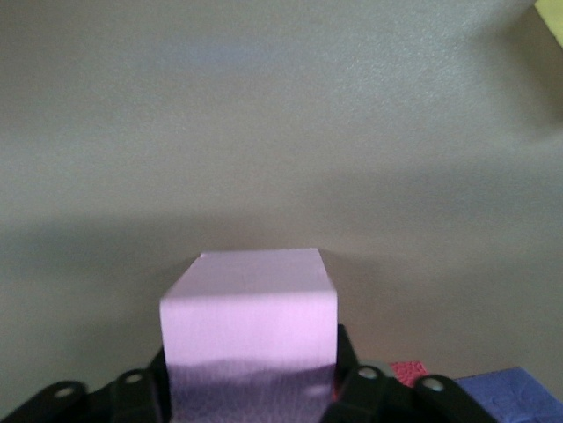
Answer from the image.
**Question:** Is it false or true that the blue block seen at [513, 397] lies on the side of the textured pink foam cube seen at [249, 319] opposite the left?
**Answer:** true

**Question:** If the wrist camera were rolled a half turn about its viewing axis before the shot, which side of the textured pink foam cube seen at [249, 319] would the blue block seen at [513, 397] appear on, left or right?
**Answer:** left

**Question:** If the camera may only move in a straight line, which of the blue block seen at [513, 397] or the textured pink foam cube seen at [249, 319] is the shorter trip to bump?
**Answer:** the textured pink foam cube

